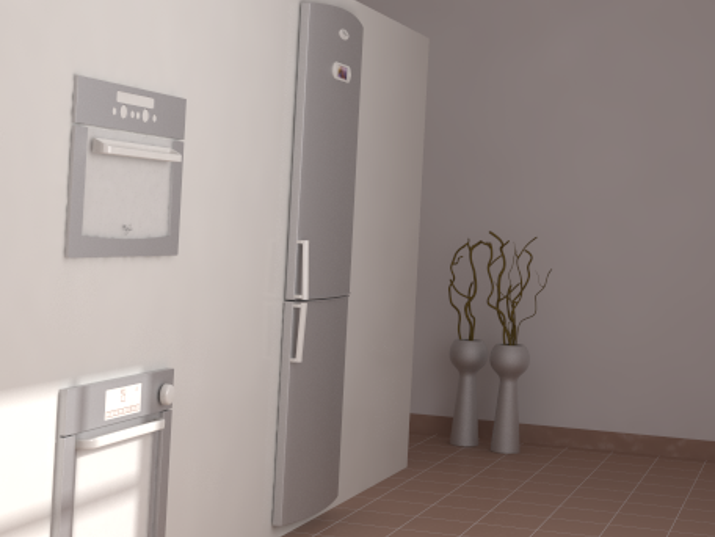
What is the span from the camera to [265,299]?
4755 millimetres

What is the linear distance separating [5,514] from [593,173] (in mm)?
4567

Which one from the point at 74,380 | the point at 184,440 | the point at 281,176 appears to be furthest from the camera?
the point at 281,176

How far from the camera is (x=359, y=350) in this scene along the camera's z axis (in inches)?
227

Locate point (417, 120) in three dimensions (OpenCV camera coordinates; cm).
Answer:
(28, -68, 636)

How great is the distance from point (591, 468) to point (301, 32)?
2.88 meters

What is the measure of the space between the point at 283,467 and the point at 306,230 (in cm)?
83

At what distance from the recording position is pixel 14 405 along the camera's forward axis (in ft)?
10.9

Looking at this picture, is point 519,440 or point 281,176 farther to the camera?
point 519,440

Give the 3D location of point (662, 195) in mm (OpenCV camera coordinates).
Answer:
(1584, -378, 7145)

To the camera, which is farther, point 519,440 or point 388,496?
point 519,440

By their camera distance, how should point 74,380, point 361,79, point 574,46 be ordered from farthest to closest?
point 574,46
point 361,79
point 74,380

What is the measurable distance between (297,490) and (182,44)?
5.78 feet

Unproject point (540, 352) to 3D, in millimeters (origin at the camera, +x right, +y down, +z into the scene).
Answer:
(970, 443, 7368)

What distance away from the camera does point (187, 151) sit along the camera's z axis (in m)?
4.10

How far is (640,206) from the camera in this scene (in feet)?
23.6

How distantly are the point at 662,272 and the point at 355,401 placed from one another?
2.19m

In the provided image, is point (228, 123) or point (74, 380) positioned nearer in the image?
point (74, 380)

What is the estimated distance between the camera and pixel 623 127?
7201mm

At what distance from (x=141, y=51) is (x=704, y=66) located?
406cm

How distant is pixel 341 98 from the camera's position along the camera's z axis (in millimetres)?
5137

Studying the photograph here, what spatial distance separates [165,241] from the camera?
3.99 m

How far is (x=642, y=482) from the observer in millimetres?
6384
